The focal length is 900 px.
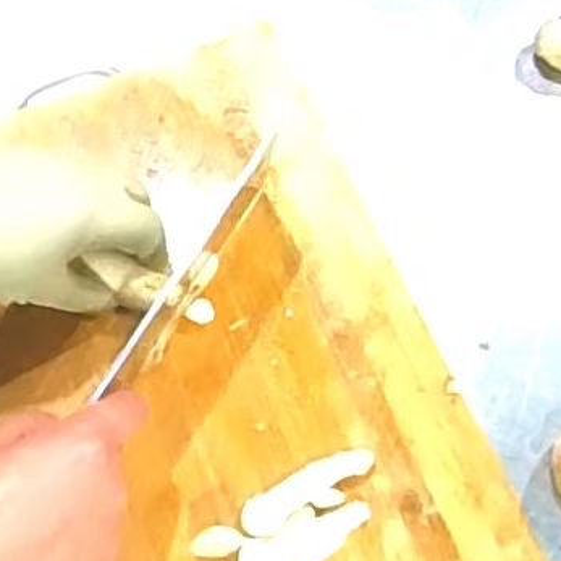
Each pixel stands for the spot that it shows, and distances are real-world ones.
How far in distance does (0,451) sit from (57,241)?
10.9 centimetres

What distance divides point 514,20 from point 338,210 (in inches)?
7.58

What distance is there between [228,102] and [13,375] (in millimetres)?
211

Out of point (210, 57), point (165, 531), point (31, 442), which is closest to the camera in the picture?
point (31, 442)

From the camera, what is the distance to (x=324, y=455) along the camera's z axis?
1.627ft

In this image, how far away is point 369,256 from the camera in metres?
0.530

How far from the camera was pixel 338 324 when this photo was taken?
519 mm

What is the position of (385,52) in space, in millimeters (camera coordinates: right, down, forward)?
(71, -153, 602)

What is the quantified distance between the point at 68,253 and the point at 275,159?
162 mm

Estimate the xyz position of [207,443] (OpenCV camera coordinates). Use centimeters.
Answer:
(-4.0, 8.9, 49.9)

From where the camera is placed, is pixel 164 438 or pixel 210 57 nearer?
pixel 164 438

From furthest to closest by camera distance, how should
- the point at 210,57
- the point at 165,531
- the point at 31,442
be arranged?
the point at 210,57 > the point at 165,531 > the point at 31,442

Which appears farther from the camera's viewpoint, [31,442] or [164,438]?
[164,438]

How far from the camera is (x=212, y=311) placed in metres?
0.511

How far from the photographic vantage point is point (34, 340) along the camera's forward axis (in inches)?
20.40

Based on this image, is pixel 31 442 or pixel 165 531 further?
pixel 165 531

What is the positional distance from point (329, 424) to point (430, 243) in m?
0.137

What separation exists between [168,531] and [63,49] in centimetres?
33.4

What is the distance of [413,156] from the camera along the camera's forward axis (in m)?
0.585

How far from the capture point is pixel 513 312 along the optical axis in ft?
1.792

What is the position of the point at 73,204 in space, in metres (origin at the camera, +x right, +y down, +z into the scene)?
(-0.101, -0.037, 0.437)

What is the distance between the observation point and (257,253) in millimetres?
530

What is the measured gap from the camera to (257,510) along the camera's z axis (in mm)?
483
